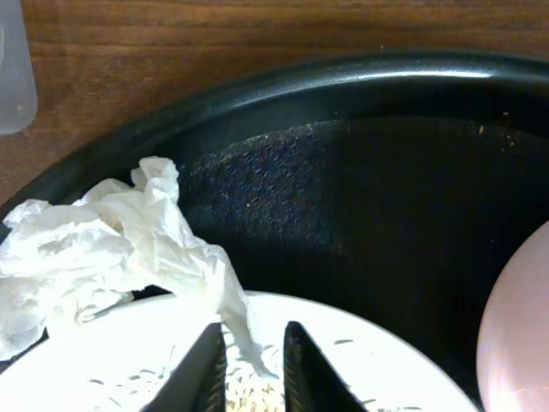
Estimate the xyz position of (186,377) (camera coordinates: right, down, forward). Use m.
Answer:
(-0.015, 0.029, 0.067)

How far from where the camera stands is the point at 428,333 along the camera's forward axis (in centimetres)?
14.0

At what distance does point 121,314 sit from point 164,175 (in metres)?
0.04

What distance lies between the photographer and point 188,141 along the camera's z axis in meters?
0.12

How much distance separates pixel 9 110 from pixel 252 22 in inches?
3.25

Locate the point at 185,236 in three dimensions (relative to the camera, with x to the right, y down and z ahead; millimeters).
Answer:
(-26, 9, 114)

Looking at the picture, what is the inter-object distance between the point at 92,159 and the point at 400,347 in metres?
0.10

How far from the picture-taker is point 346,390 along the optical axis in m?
0.06

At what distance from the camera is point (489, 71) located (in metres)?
0.11

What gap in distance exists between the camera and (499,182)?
0.440ft

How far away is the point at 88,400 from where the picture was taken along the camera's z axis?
0.13 m

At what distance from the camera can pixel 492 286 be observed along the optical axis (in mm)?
139

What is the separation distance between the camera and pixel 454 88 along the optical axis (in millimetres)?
116

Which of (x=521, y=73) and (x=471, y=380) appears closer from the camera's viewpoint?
(x=521, y=73)

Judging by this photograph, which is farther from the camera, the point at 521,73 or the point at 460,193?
the point at 460,193

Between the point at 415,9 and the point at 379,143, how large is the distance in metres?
0.04

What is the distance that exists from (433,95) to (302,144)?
41mm

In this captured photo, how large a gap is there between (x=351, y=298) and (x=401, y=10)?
0.10 m

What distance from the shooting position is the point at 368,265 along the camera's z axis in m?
0.14

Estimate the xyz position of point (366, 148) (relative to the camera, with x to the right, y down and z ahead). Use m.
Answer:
(0.030, -0.019, 0.130)
